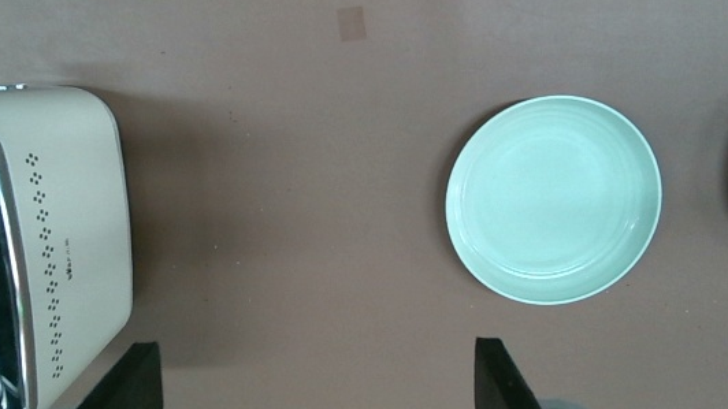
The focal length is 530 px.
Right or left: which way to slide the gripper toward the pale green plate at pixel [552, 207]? Right, no doubt.
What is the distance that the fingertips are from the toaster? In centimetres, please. Roughly 27.3 cm.
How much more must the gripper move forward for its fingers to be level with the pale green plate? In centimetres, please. That'd be 33.8 cm.
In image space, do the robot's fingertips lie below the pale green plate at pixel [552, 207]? Yes.
